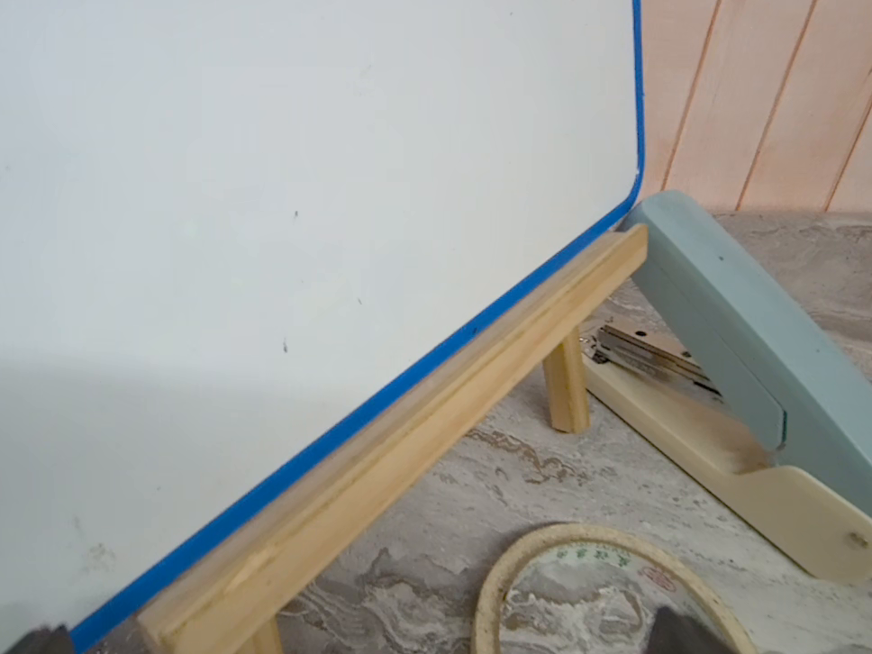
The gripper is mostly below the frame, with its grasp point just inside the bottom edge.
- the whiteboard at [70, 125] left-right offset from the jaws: left by 52mm
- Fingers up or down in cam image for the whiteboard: up
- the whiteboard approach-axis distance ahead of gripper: 48mm
